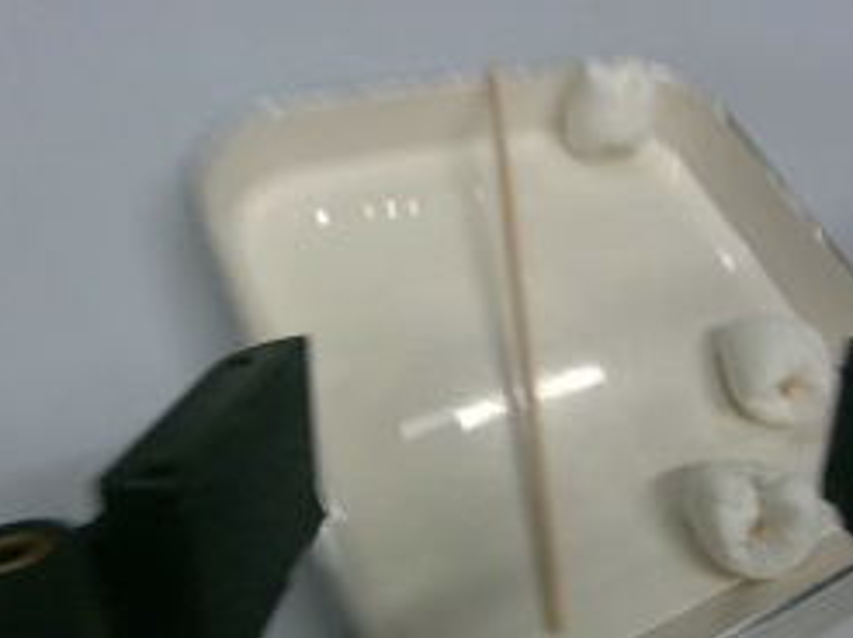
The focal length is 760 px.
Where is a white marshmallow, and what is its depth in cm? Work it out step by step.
Pixel: (771, 345)
Edges: (773, 317), (773, 424)
Apparent span = 424 - 317 = 107 px
Physical span ~ 2.6 cm
Depth = focal length * physical span / apparent span = 760 * 2.6 / 107 = 18.5 cm
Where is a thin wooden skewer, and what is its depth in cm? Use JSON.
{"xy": [535, 469], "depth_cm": 16.6}
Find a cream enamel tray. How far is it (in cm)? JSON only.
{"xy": [674, 247], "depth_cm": 21.2}
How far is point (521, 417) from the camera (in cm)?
17.2
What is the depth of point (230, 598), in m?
0.070
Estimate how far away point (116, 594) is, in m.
0.065
